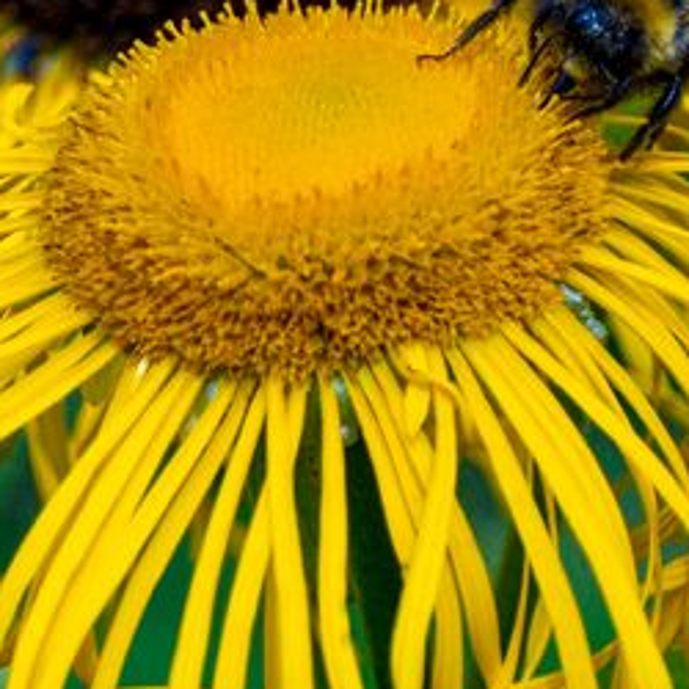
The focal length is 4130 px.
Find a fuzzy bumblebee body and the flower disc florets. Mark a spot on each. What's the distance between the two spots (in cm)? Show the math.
Fuzzy bumblebee body: at (610, 20), depth ≈ 19.2 cm
Flower disc florets: at (315, 188), depth ≈ 18.2 cm
Difference in the image plane ≈ 1.6 cm
Depth difference = 19.2 - 18.2 = 1.0 cm
Total distance = sqrt(difference in the image plane^2 + depth difference^2) = sqrt(1.6^2 + 1.0^2) = 1.9 cm
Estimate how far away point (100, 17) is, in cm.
23.0
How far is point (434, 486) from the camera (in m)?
0.174
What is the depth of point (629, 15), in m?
0.193
